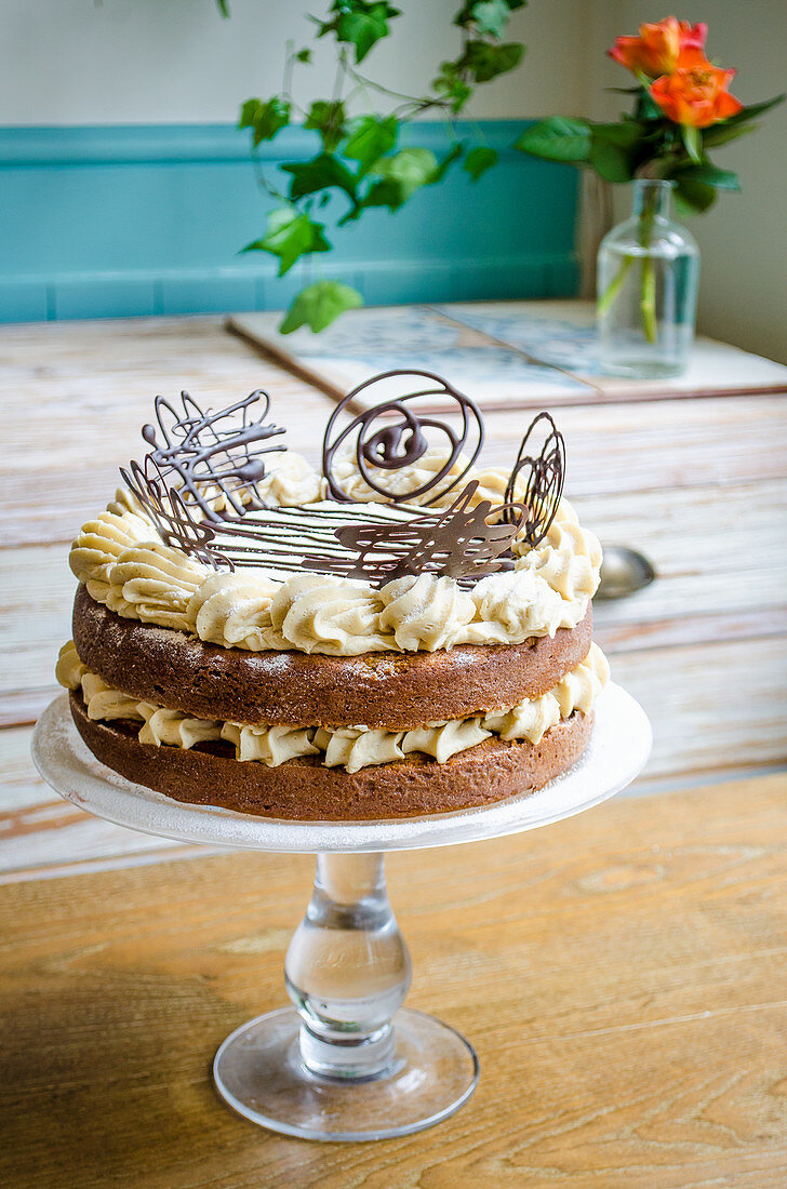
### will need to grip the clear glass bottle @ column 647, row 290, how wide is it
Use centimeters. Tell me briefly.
6.8 centimeters

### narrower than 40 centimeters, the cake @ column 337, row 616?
Yes.

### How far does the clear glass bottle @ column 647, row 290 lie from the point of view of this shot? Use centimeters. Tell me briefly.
About 138.5 centimeters from the camera.

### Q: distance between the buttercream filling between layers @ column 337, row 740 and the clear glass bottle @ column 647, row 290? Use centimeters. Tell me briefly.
Best guess: 63.1 centimeters.

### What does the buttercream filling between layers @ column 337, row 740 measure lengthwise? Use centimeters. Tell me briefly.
It comes to about 21.3 centimeters.

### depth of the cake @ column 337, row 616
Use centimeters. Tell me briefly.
Somewhere near 84.5 centimeters.

